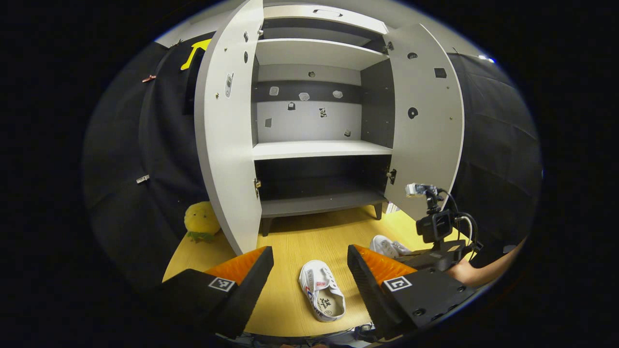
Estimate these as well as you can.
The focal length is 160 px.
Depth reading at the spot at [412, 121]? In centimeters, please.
35.8

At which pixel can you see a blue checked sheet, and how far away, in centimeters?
not in frame

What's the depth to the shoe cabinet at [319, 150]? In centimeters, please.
45.8

